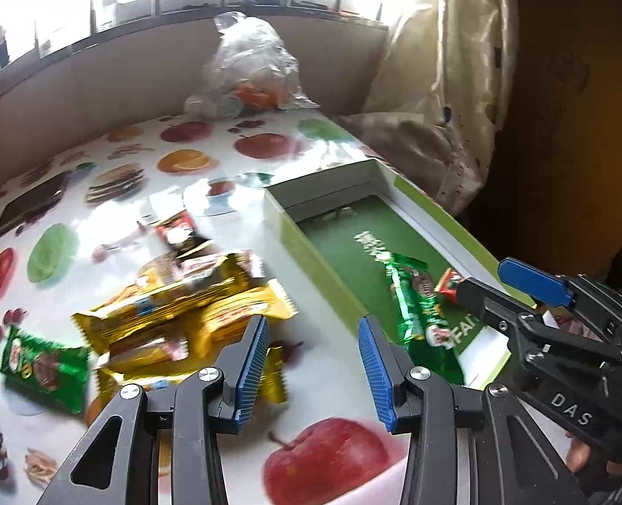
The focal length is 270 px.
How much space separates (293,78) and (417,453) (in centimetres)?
48.9

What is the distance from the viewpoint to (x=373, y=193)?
30.8 centimetres

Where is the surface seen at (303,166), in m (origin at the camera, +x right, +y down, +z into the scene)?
(-0.010, -0.111, 0.337)

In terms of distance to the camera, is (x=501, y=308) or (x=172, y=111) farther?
(x=172, y=111)

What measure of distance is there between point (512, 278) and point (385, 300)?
0.104 metres

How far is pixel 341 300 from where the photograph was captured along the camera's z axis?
0.621 feet

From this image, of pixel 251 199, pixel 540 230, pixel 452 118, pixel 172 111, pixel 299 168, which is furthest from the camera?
pixel 540 230

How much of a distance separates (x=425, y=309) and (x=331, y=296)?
0.071 m

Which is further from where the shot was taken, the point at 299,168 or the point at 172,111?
the point at 172,111

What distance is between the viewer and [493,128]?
0.495m

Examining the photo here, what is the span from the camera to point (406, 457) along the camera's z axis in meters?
0.132

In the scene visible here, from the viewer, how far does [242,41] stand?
1.092 feet

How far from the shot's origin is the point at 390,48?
0.538 meters

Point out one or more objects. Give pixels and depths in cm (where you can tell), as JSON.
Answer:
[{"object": "green open box", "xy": [305, 239], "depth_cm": 20.3}, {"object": "small red pack", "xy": [446, 281], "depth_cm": 22.5}, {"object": "long green snack pack", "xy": [417, 306], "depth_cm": 17.7}, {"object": "dark phone-like slab", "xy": [32, 206]}]

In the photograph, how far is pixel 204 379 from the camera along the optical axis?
0.240ft

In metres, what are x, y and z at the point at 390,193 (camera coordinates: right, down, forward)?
(0.093, -0.069, 0.301)

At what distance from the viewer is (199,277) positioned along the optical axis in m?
0.178

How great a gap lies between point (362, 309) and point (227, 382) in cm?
11.5
